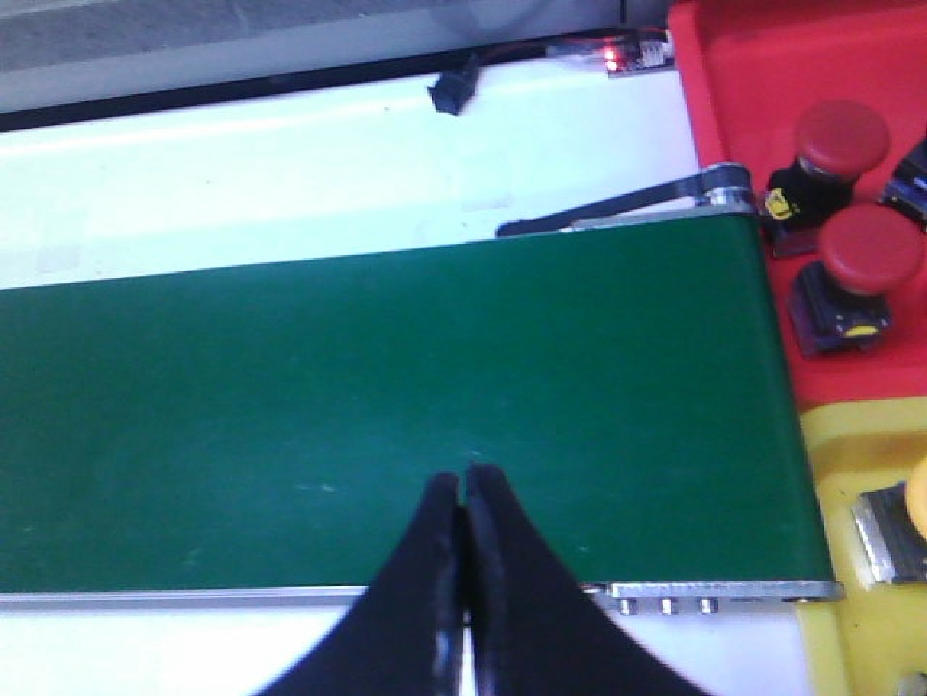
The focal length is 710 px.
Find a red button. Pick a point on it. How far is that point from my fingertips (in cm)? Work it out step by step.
Where the fingertips would meet: at (472, 525), depth: about 11.7 cm
Red button: at (871, 247), depth: about 27.9 cm
Forward = object depth - fingertip depth = 27.9 - 11.7 = 16.2 cm
Right of the fingertips: about 15.7 cm
Down from the fingertips: about -6.5 cm
Straight-line distance = sqrt(forward^2 + right^2 + down^2) = sqrt(16.2^2 + 15.7^2 + (-6.5)^2) = 23.5 cm
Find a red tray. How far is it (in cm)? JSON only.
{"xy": [758, 61], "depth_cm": 42.2}
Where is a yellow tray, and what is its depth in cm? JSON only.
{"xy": [866, 638], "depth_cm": 29.0}
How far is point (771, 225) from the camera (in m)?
0.348
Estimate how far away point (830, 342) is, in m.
0.320
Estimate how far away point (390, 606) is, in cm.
7.5
